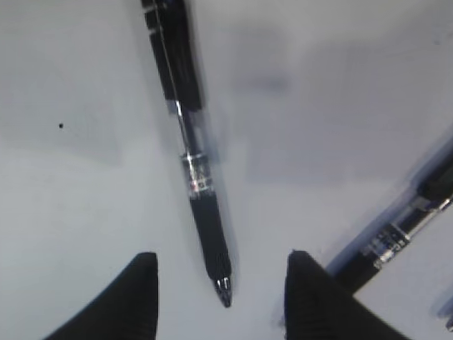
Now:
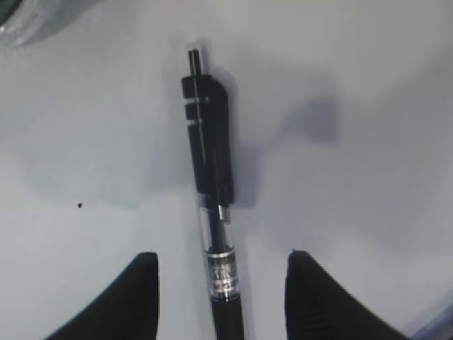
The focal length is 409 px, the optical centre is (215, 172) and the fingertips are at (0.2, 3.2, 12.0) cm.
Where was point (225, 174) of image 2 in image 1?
[189, 80]
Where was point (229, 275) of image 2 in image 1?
[203, 175]
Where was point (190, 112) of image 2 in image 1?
[150, 21]
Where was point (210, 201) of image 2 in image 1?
[179, 106]
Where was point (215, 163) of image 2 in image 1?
[180, 71]
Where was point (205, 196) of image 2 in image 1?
[174, 102]
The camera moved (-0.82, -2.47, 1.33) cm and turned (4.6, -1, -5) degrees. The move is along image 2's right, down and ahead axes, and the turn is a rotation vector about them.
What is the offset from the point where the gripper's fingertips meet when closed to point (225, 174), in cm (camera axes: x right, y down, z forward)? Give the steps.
Match in image 1: (189, 80)
Lens distortion: small
Without the rotation = (189, 80) rotated by (-4.6, 1, 5) degrees = (203, 112)
Shift in y = 112 - 174 = -62 px
Pixels from centre = 112 - 172 = -60 px
Depth = (focal length × move down - pixels from centre × move ahead) / shift = (409 × (-2.47) - (-60) × 1.33) / (-62) = (-1010.23 - (-79.8)) / (-62) = -930.43 / (-62) = 15.0 cm
Right of the camera = (x - centre x) × depth / focal length = (225 - 215) × 15.0 / 409 = 0.4 cm
Down from the camera = (y - centre y) × depth / focal length = (174 - 172) × 15.0 / 409 = 0.1 cm
From the fingertips = (right, down, depth) - fingertips = (0.4, 0.1, 15.0) - (0.2, 3.2, 12.0) = (0.2, -3.1, 3.0) cm
If I closed now, would that point be between the fingertips? no
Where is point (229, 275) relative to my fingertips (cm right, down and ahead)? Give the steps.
Match in image 1: (203, 175)
Lens distortion: small
Without the rotation = (203, 175) rotated by (-4.6, 1, 5) degrees = (208, 207)
Shift in y = 207 - 275 = -68 px
Pixels from centre = 207 - 172 = 35 px
Depth = (focal length × move down - pixels from centre × move ahead) / shift = (409 × (-2.47) - 35 × 1.33) / (-68) = (-1010.23 - 46.55) / (-68) = -1056.78 / (-68) = 15.5 cm
Right of the camera = (x - centre x) × depth / focal length = (229 - 215) × 15.5 / 409 = 0.5 cm
Down from the camera = (y - centre y) × depth / focal length = (275 - 172) × 15.5 / 409 = 3.9 cm
From the fingertips = (right, down, depth) - fingertips = (0.5, 3.9, 15.5) - (0.2, 3.2, 12.0) = (0.3, 0.7, 3.5) cm
If I closed now, would that point be between the fingertips? no
